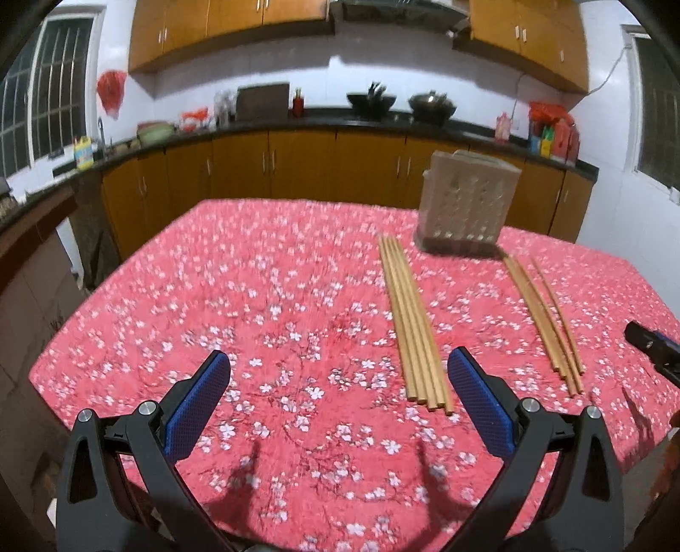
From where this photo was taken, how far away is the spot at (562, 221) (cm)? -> Roughly 137.7 centimeters from the viewpoint.
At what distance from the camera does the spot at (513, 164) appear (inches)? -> The camera is 48.9 inches from the spot at (513, 164).
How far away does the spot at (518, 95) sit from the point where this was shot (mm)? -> It's roughly 1366 millimeters from the lens.
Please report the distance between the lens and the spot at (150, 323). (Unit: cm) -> Estimated at 22.3 centimeters.
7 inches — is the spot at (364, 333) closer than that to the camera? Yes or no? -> No.
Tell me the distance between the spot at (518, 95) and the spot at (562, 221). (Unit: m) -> approx 1.080 meters
